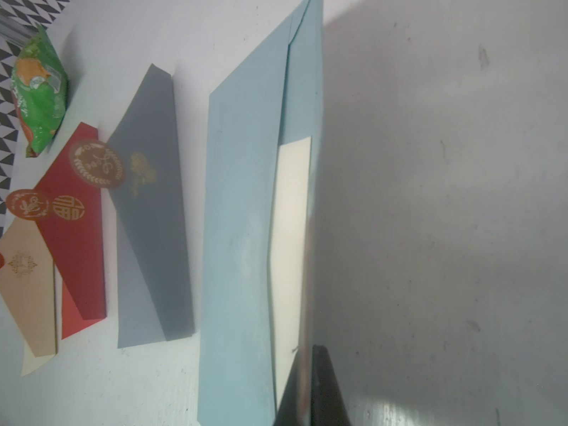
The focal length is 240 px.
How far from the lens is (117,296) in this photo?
0.797 feet

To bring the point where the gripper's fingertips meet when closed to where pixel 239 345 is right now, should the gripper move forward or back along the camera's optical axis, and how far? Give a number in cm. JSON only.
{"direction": "forward", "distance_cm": 5.1}

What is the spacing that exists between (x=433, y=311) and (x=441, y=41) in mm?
114

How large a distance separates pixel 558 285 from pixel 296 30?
0.543 feet

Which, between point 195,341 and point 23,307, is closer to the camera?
point 195,341

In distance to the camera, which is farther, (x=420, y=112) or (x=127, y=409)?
(x=127, y=409)

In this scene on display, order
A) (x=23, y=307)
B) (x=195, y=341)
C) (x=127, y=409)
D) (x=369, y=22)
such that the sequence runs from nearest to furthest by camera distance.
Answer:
(x=369, y=22), (x=195, y=341), (x=127, y=409), (x=23, y=307)

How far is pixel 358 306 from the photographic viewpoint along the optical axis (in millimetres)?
113

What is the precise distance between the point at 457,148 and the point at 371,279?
0.066m

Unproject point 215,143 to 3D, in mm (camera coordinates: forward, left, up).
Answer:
(183, 50, 48)

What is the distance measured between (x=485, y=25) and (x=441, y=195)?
0.227 feet

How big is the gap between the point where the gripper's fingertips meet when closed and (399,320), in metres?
0.048

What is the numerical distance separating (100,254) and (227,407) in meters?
0.214

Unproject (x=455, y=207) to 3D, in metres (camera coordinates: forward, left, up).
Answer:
(0.096, -0.072, 0.002)

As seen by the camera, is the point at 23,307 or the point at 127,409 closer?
the point at 127,409

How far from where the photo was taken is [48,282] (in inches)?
12.73

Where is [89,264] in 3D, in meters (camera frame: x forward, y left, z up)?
(0.254, 0.199, -0.050)

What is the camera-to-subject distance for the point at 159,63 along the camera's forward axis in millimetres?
256

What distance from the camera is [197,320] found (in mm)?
175

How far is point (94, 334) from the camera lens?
0.846 feet

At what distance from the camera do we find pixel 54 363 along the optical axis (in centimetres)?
30.1

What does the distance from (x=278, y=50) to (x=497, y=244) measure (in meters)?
0.148

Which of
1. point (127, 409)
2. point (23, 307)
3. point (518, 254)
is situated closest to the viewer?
point (518, 254)

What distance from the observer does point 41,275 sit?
1.051 ft

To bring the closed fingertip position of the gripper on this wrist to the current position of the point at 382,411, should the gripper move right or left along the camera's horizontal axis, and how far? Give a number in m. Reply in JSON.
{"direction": "right", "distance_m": 0.038}

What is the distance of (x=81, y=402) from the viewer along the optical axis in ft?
0.834

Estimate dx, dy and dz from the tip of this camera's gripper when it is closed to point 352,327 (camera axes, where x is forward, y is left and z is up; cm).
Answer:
(2.0, -2.7, 0.2)
